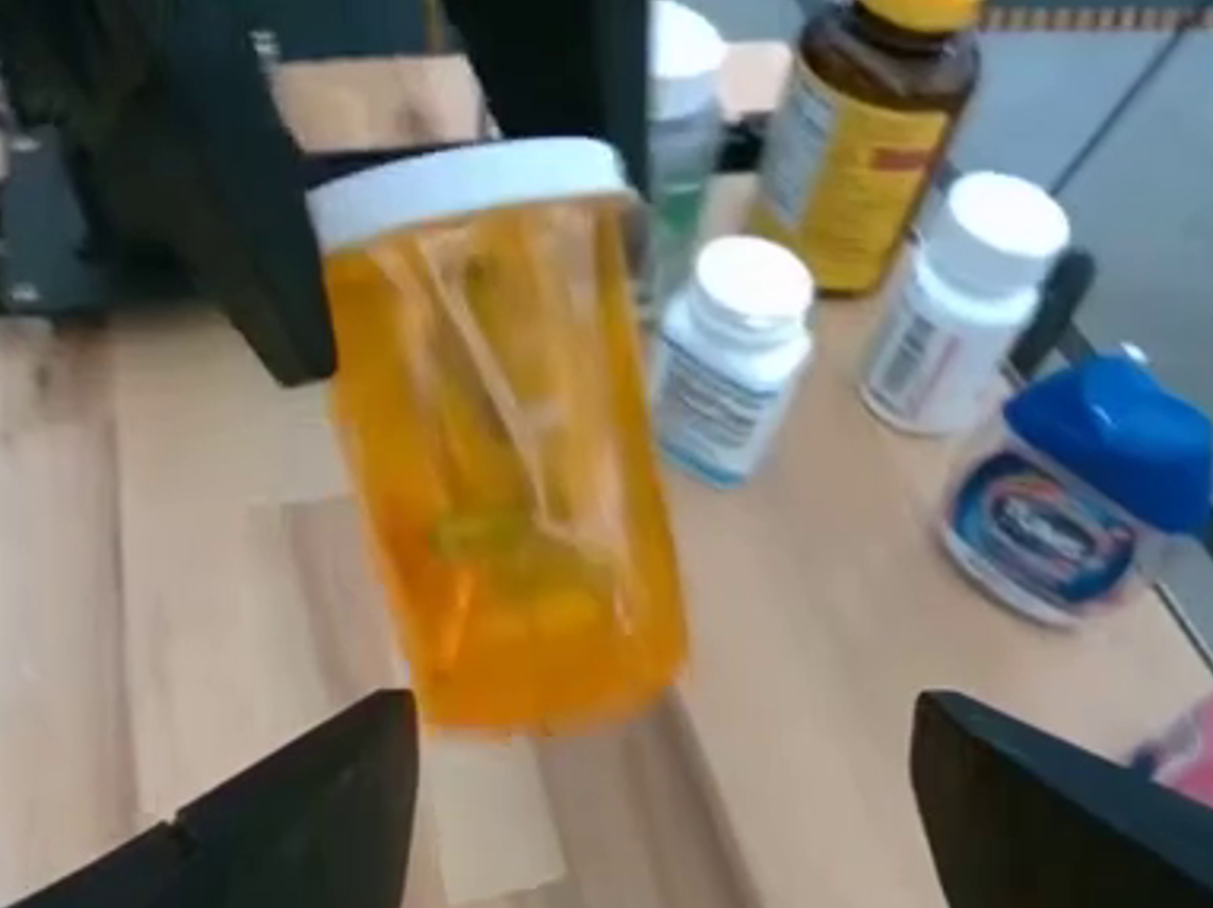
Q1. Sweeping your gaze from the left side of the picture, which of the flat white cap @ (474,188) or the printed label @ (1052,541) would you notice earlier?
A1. the flat white cap

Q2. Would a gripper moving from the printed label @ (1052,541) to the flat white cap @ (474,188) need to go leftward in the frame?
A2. yes

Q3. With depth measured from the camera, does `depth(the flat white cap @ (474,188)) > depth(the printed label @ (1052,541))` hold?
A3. no

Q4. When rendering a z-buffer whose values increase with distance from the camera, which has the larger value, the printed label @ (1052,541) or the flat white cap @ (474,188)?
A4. the printed label

